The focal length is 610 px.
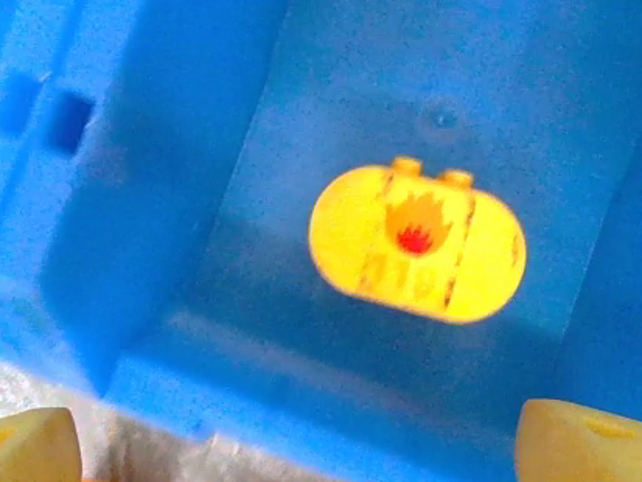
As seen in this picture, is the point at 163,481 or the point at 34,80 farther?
the point at 163,481

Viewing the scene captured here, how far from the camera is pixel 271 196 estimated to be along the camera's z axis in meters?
0.213

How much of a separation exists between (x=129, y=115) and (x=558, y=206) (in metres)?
0.151

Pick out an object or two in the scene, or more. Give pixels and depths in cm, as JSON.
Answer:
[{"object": "orange brick", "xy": [417, 241], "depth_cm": 17.9}, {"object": "blue bin", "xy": [27, 142], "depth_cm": 10.6}]

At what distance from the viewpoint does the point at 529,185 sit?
0.210m

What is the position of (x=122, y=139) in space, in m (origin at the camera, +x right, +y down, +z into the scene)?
(-0.039, -0.020, 0.117)

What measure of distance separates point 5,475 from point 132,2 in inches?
3.07

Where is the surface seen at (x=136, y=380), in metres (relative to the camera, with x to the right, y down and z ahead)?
(-0.049, 0.037, 0.160)

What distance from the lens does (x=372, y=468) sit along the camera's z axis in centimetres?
16.0

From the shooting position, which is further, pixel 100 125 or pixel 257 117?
pixel 257 117

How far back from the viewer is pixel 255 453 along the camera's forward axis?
21.7 cm

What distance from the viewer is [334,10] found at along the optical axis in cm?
21.2

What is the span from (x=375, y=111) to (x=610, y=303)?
98mm

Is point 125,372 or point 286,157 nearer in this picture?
point 125,372

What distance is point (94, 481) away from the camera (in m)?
0.220

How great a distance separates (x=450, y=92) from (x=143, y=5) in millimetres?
131

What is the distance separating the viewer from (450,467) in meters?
0.165

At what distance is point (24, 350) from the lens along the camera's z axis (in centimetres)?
14.1
